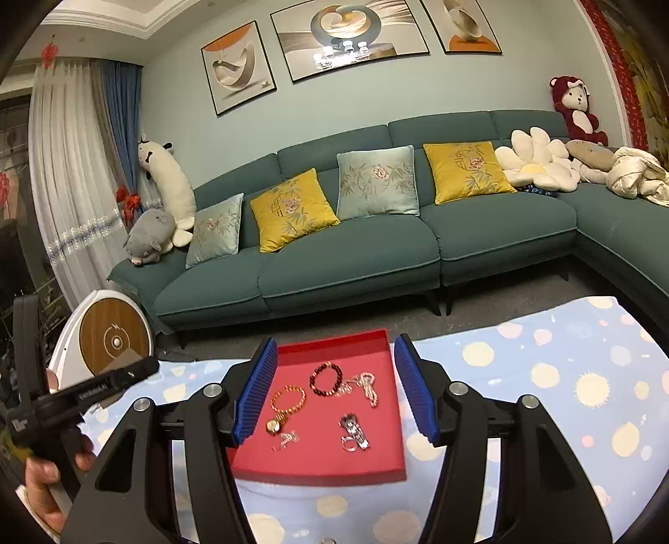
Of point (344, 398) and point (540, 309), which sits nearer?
point (344, 398)

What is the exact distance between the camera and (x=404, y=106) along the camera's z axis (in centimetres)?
132.4

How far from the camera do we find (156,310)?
3.742ft

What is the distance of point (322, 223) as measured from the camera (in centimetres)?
124.6

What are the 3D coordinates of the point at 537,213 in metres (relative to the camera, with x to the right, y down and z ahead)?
(0.805, -0.230, 0.767)

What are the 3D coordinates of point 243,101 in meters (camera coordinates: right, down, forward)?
(-0.632, -1.179, 1.427)

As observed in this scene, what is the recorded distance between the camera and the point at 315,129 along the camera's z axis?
146.1cm

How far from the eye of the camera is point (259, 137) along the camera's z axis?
1.511m

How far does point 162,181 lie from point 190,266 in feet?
2.665

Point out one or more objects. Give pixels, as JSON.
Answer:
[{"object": "small silver chain", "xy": [287, 440]}, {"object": "red tray", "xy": [318, 471]}, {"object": "round wooden disc", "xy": [114, 341]}, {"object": "pearl strand", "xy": [368, 387]}, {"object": "gold bead bracelet", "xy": [289, 400]}, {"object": "dark bead bracelet", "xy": [325, 380]}]

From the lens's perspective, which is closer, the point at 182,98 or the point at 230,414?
the point at 230,414

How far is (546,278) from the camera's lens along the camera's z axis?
0.953 metres

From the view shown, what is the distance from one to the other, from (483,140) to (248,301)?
1548 mm

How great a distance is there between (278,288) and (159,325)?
0.842 metres

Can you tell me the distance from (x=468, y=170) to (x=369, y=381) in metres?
1.129

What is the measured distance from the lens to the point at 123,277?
109.9 cm

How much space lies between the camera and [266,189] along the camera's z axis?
150.0 cm

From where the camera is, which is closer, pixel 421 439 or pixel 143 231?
pixel 421 439
